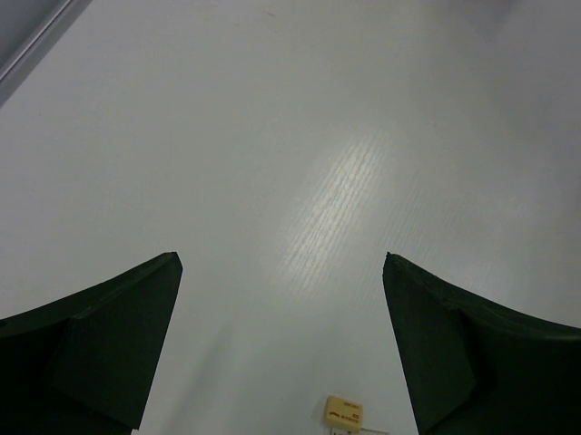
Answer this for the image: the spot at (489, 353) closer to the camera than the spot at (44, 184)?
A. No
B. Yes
B
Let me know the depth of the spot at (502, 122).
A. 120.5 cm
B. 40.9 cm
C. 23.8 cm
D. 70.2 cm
B
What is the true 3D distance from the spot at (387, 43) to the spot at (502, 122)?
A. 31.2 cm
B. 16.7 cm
B
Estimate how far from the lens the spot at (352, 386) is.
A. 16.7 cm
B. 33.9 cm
B
